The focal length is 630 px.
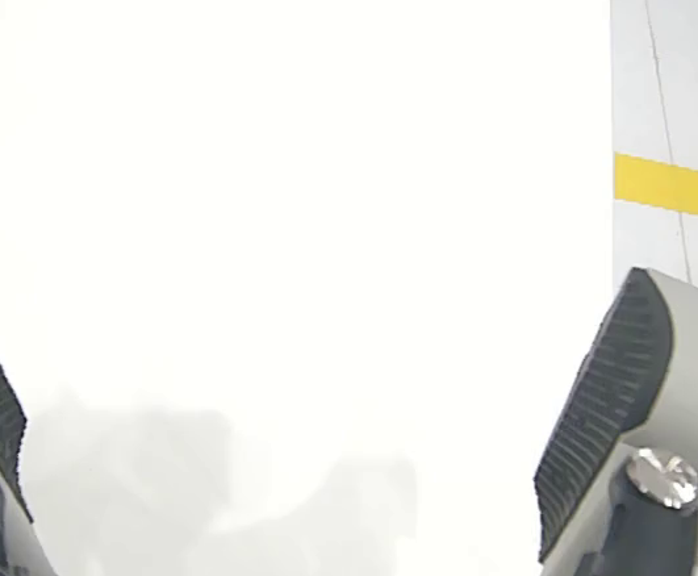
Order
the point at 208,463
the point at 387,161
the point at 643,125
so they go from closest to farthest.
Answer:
1. the point at 208,463
2. the point at 387,161
3. the point at 643,125

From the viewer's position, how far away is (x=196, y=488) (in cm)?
22.1

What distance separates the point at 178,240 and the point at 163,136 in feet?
0.166

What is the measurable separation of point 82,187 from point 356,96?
130mm

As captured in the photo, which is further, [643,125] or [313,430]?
[643,125]

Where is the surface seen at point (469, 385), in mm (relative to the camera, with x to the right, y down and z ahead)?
(45, 42, 252)

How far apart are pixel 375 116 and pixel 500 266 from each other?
90mm

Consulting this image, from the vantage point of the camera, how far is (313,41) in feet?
0.998

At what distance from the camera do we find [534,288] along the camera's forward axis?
273 mm

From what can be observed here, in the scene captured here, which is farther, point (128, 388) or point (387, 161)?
point (387, 161)

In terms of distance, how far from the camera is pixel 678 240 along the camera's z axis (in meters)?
1.062

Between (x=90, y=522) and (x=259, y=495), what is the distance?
5.7 cm

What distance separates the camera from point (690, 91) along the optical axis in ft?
4.054

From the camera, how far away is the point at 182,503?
21.9 centimetres

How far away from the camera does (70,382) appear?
227 mm

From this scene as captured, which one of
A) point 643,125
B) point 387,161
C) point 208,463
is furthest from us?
point 643,125

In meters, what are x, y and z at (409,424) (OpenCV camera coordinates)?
(0.021, 0.054, 0.242)

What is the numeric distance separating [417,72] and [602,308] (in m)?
0.140

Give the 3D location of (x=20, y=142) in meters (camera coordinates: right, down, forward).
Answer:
(-0.140, -0.058, 0.257)

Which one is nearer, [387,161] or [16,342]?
[16,342]

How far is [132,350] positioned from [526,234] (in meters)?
0.172

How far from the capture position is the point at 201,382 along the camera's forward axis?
0.235 m

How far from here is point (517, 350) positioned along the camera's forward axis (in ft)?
0.857
